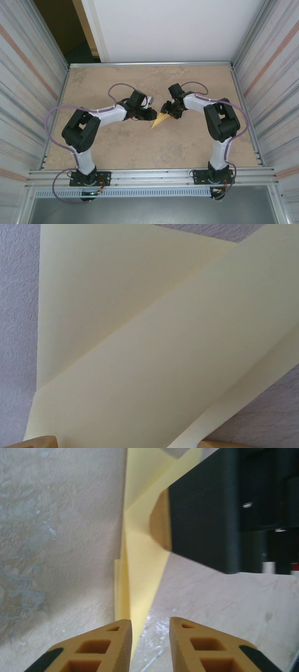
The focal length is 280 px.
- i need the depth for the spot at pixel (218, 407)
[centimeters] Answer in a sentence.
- As far as I can tell, the spot at pixel (218, 407) is 8 cm from the camera.
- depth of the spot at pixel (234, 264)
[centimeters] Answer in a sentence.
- From where the picture was taken, the spot at pixel (234, 264) is about 7 cm away.
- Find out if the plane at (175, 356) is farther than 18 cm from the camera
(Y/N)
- N
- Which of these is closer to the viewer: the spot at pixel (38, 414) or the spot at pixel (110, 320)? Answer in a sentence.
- Looking at the spot at pixel (38, 414) and the spot at pixel (110, 320), the camera sits closer to the spot at pixel (110, 320).
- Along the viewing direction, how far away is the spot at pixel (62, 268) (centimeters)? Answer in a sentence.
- The image puts the spot at pixel (62, 268) at a depth of 9 cm.
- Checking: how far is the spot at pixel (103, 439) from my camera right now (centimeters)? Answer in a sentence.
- The distance between the lens and the spot at pixel (103, 439) is 9 cm.
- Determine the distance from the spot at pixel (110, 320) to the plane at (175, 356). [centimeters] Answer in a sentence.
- Measured in 3D, the distance from the spot at pixel (110, 320) to the plane at (175, 356) is 2 cm.
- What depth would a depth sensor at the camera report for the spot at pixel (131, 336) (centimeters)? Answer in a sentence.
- The distance between the lens and the spot at pixel (131, 336) is 8 cm.
